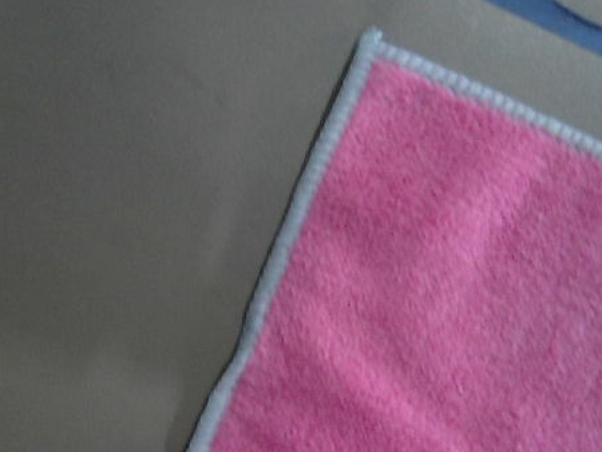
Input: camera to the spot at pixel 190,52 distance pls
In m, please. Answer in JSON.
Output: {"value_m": 0.194}
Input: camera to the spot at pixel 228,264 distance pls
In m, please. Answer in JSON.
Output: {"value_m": 0.198}
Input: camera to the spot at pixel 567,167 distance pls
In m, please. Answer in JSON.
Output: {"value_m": 0.215}
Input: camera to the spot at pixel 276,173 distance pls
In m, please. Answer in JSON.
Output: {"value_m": 0.200}
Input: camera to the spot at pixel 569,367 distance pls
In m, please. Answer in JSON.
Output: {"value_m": 0.217}
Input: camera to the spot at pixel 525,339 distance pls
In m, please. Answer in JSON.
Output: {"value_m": 0.214}
